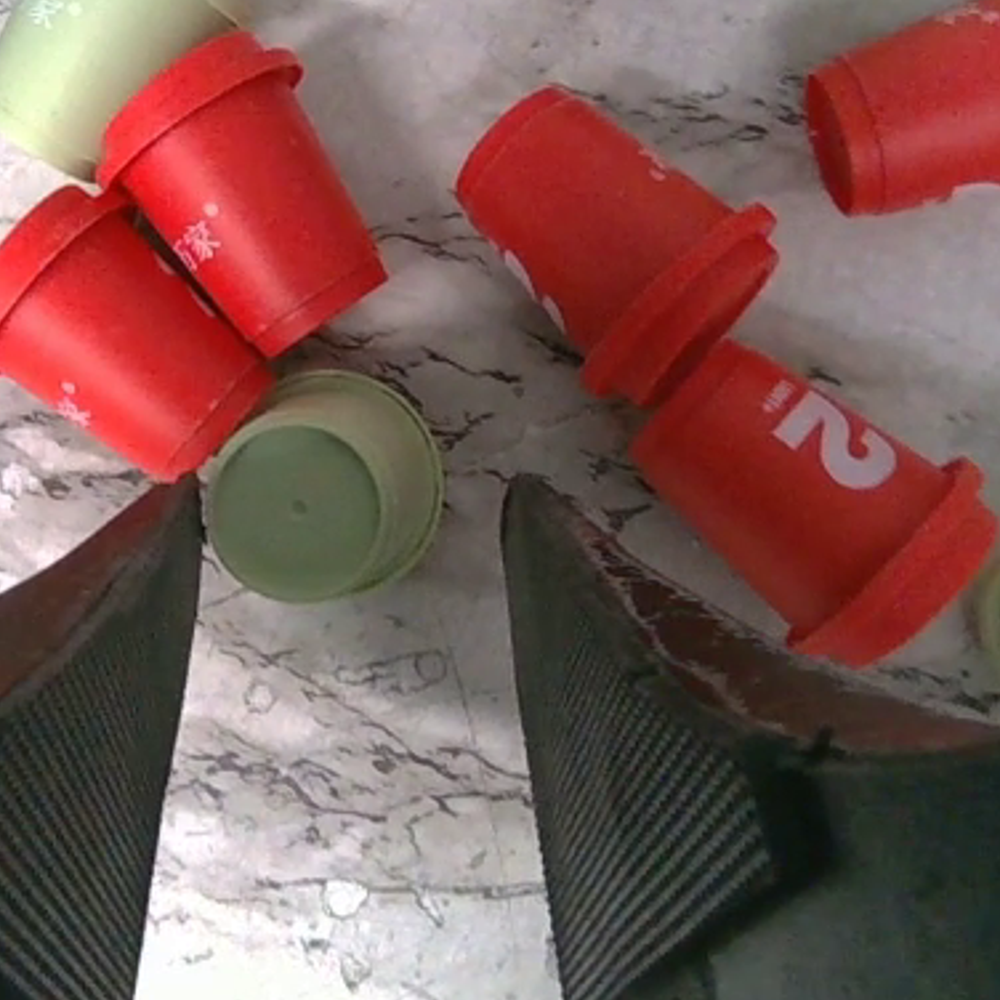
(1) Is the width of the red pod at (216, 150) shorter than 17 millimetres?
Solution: No
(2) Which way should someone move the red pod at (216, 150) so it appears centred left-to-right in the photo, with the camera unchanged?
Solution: right
